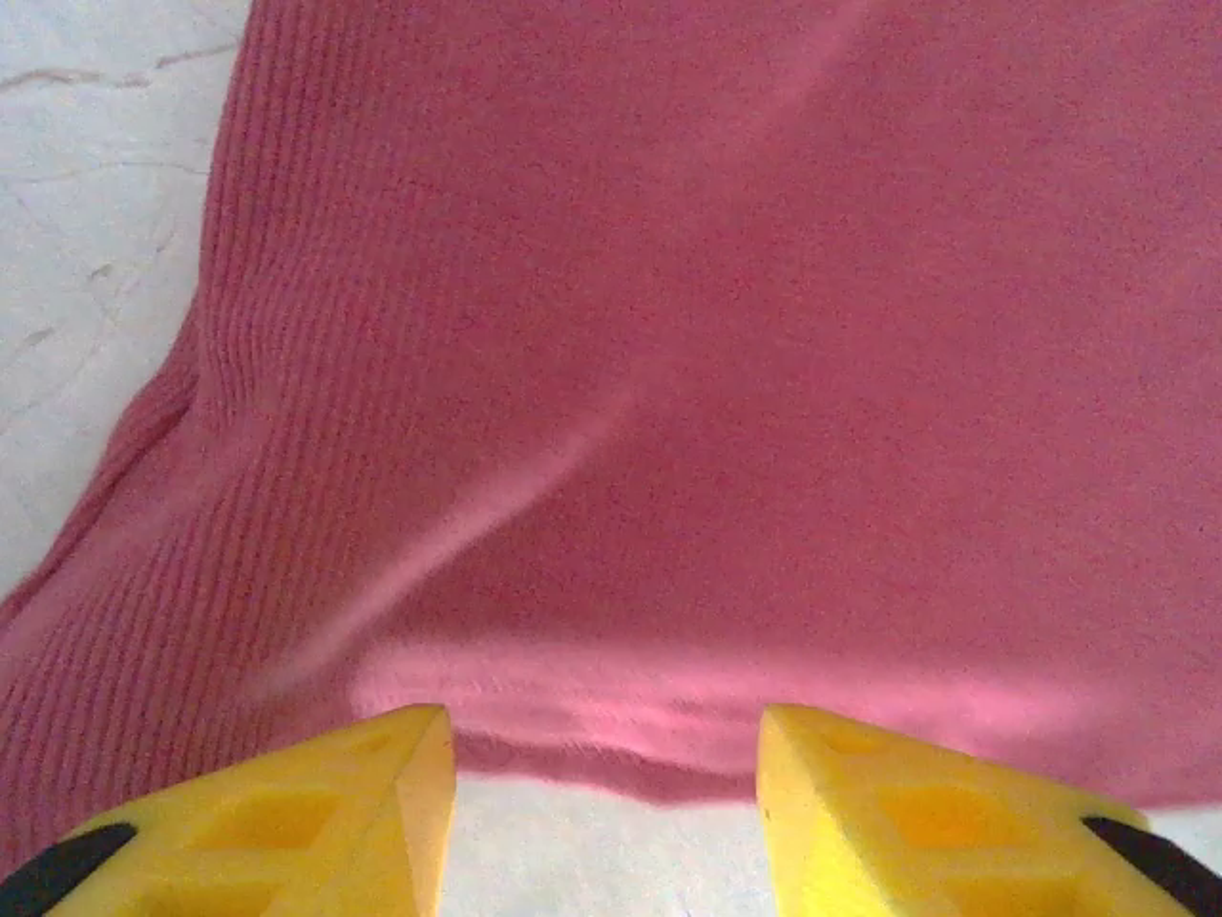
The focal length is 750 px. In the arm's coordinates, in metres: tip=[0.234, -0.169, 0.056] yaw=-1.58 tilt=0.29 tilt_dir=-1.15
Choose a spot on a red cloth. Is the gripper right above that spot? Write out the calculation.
Red cloth: pixel (652, 371)
Going straight down, the gripper lands at: (546, 602)
Error right in the picture ≈ 0.017 m
Error up in the picture ≈ 0.039 m
Picture right, in the arm's axes = (cos(yaw), sin(yaw)) = (cos(-1.58), sin(-1.58)) = (-0.009, -1.000)
Picture up, in the arm's axes = (-sin(yaw), cos(yaw)) = (1.000, -0.009)
Move = error right × picture right + error up × picture up = 0.017 × (-0.009, -1.000) + 0.039 × (1.000, -0.009) = (0.039, -0.017) m
Target = tip + move = (0.234, -0.169) + (0.039, -0.017) = (0.273, -0.186) m
Length of the move = √(0.039² + (-0.017)²) = 0.043 m
Lined up (within 0.02 m)? 0.043 ≥ 0.02, so no
